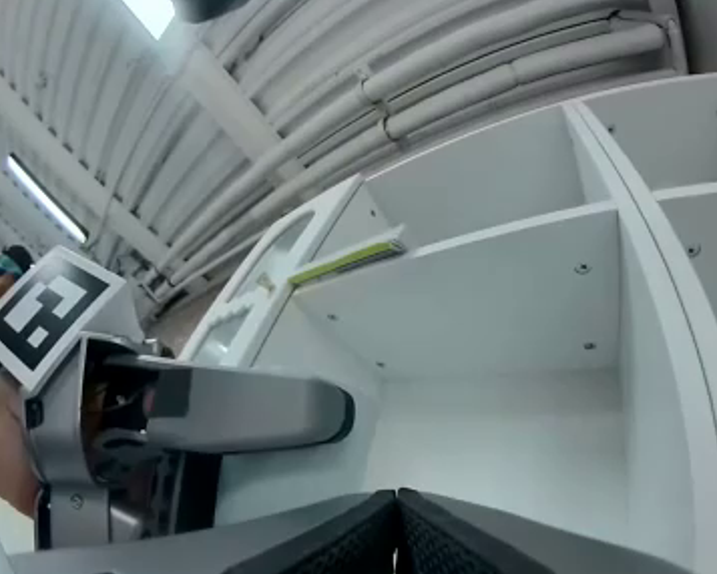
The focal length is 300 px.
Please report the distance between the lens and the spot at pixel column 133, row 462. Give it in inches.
4.8 in

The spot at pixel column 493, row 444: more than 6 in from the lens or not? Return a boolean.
True

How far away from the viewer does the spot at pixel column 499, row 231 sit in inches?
9.8 in

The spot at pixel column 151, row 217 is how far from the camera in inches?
103.8 in

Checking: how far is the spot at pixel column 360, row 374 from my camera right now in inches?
19.2 in

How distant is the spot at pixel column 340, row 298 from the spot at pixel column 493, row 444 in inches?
10.9 in

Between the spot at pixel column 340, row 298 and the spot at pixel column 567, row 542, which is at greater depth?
The spot at pixel column 340, row 298

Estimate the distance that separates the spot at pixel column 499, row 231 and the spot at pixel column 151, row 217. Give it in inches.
126.5 in

